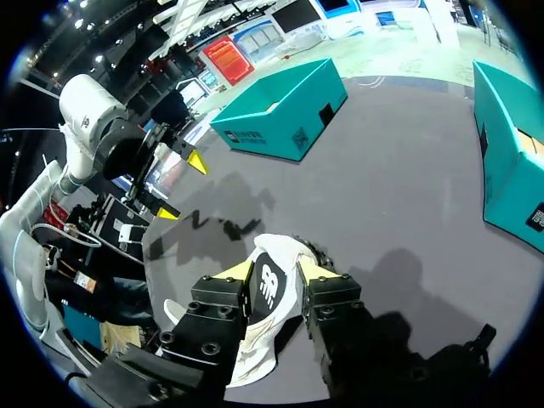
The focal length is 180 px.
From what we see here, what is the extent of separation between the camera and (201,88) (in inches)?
228.58

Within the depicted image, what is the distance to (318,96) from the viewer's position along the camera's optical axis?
388 mm

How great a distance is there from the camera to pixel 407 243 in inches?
7.68

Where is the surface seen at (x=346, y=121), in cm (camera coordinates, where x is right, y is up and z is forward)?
(17.9, 19.1, 40.8)

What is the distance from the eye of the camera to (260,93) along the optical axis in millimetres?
675

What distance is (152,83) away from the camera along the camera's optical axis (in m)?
4.598

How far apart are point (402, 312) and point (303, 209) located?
0.800 feet

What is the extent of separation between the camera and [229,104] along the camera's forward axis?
609 mm

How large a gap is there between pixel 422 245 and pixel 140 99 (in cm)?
787.0

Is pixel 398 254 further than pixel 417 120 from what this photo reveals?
No

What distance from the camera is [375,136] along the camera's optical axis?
0.330 metres

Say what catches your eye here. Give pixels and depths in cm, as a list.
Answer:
- shoe (272, 250): 18.5 cm

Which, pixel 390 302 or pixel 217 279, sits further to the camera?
pixel 390 302

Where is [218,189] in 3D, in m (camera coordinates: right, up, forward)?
(-0.181, 0.021, 0.551)

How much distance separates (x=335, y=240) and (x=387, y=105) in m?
0.374

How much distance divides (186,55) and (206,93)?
1.935m

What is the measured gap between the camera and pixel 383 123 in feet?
1.101

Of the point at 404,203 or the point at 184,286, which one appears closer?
the point at 404,203
